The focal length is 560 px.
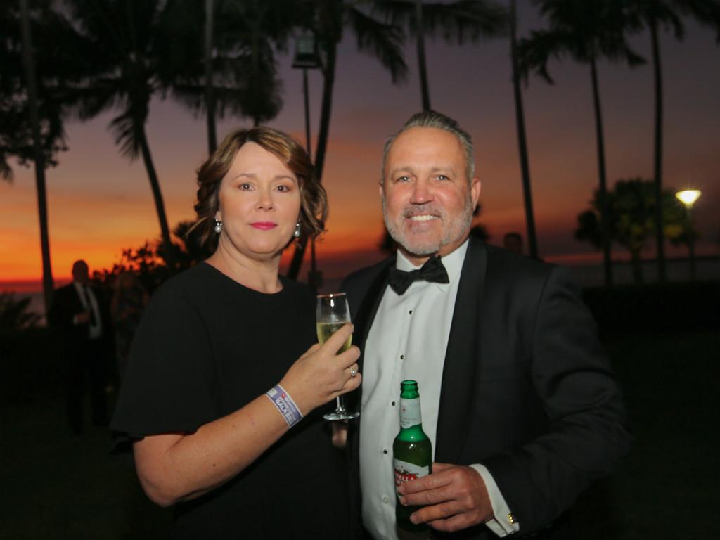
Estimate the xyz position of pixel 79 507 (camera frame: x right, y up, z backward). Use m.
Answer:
(-2.70, -2.28, -5.34)

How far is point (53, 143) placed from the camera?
20812 millimetres

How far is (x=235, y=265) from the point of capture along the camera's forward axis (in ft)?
8.25

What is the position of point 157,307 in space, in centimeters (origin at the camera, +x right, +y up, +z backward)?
(-78, -14, -213)

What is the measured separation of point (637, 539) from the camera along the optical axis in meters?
4.35

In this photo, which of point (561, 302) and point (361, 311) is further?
point (361, 311)

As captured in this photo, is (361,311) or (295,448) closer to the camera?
(295,448)

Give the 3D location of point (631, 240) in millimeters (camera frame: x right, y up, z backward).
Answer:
(26280, 2829, -53969)

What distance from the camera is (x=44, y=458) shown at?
22.6 ft

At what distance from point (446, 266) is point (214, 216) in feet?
3.74

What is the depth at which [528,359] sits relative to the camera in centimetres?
218

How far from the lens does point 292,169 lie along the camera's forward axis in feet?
8.21

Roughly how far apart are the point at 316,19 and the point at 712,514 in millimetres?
14580

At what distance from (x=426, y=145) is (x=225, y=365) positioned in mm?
1334

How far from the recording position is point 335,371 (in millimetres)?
1983

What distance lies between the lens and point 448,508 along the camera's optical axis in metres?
1.86

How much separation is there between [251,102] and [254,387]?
1554cm

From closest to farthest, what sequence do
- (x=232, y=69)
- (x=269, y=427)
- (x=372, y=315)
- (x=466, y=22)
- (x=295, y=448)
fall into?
(x=269, y=427)
(x=295, y=448)
(x=372, y=315)
(x=466, y=22)
(x=232, y=69)

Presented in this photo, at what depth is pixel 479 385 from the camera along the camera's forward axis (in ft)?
7.23

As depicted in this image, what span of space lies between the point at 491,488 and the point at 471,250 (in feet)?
3.48

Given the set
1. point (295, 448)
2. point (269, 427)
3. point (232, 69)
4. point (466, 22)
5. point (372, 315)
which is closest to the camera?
point (269, 427)

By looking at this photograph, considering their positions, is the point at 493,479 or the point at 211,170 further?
the point at 211,170

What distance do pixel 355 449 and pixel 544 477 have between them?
94cm
